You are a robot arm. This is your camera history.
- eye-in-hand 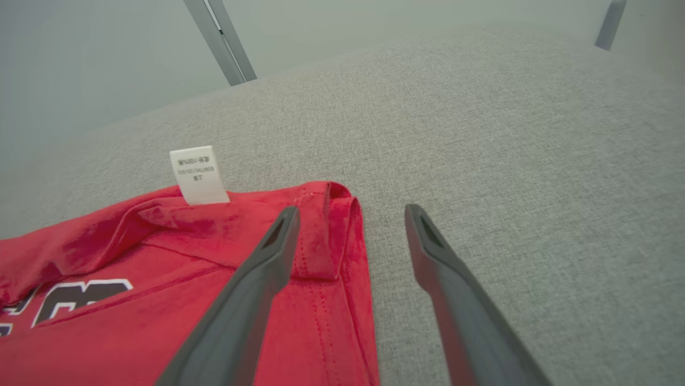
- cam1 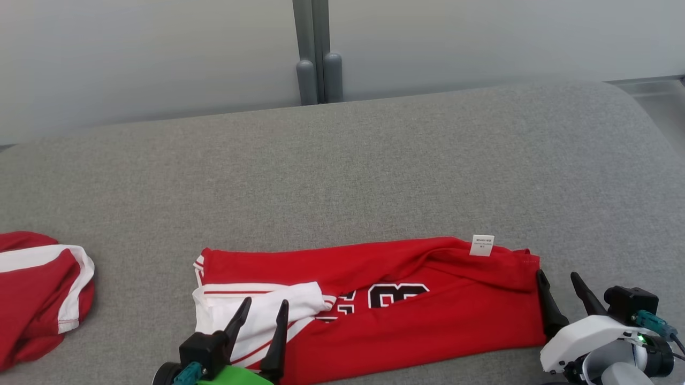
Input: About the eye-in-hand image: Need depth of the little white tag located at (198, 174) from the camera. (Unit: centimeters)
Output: about 13.9 centimetres
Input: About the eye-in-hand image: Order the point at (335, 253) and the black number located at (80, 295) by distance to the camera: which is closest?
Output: the point at (335, 253)
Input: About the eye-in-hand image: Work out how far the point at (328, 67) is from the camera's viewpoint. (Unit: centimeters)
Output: about 33.8 centimetres
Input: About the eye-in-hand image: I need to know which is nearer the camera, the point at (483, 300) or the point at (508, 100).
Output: the point at (483, 300)
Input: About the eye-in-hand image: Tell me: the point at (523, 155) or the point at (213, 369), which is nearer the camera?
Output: the point at (213, 369)
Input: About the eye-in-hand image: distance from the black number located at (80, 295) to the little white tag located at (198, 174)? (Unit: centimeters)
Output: about 12.3 centimetres
